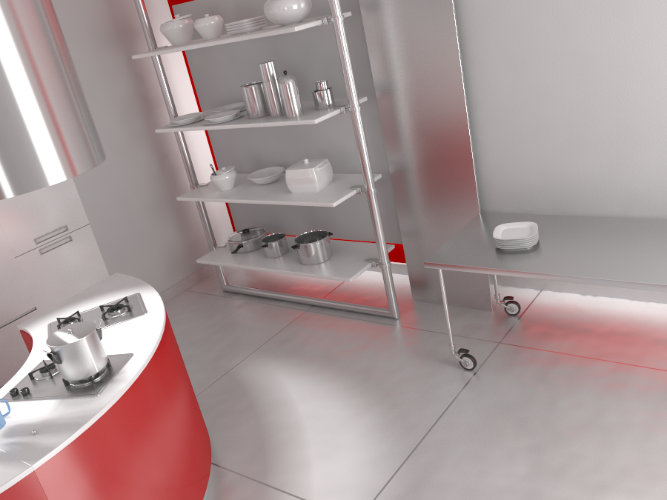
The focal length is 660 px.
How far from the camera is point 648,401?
312cm

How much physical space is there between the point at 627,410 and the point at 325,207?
98.1 inches

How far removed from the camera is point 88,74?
482cm

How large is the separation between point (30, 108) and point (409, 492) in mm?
2182

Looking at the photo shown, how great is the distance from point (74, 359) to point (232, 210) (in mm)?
3027

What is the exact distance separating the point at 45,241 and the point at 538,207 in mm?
3325

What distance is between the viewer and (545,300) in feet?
13.8

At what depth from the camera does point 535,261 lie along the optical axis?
3.21 meters

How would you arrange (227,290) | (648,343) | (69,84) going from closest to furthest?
(69,84)
(648,343)
(227,290)

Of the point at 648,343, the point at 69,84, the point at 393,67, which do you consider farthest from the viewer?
the point at 393,67

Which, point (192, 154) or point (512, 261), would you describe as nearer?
point (512, 261)

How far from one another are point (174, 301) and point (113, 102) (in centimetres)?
164

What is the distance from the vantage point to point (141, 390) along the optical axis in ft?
8.59

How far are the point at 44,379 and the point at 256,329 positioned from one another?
209 centimetres

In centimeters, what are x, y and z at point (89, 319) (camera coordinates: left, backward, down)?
(117, -318, 34)

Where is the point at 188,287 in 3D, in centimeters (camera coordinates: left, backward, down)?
(124, -565, 32)

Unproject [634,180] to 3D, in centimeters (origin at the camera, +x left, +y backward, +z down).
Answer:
(-157, -341, -36)

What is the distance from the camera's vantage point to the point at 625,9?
3103 mm

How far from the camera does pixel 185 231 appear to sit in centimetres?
561

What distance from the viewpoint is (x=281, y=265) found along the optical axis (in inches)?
180

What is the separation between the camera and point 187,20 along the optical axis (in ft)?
14.4

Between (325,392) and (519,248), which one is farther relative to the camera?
(325,392)
